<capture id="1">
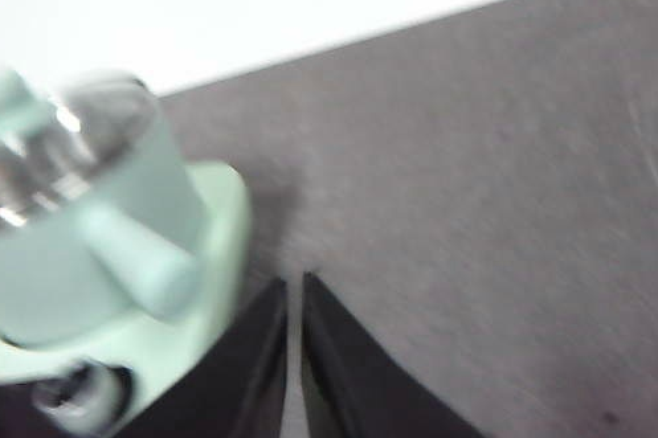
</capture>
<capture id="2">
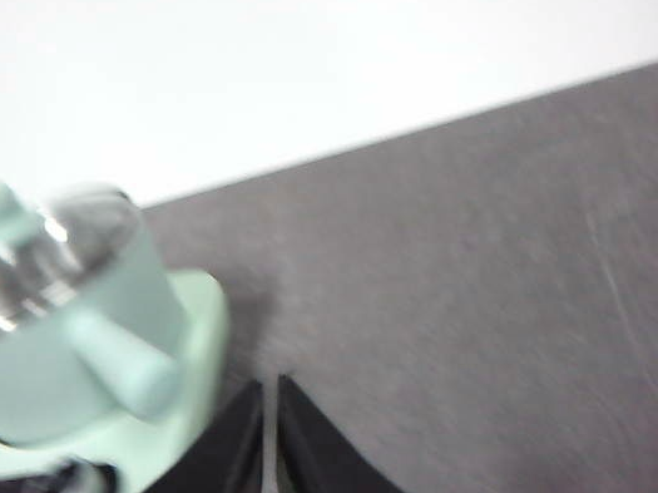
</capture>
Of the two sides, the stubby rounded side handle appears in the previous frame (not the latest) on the left.
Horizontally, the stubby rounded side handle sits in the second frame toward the left.
